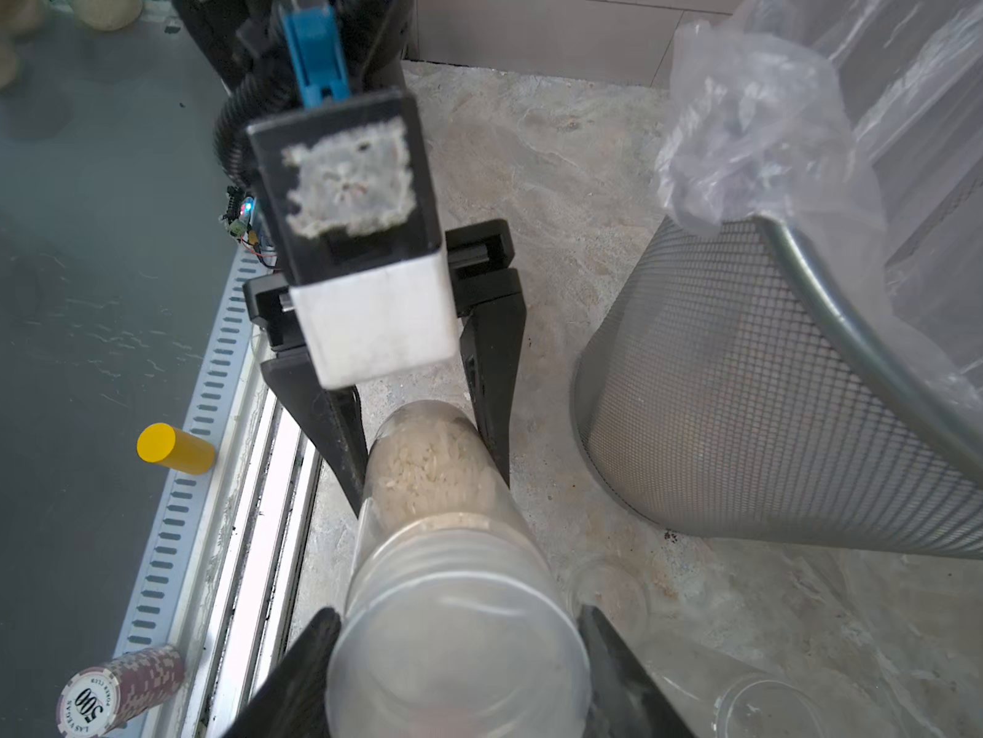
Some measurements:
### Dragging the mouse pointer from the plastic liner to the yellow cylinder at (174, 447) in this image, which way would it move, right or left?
left

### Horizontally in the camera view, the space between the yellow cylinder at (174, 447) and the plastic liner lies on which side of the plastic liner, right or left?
left

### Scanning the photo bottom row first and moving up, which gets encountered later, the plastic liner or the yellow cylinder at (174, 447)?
the plastic liner

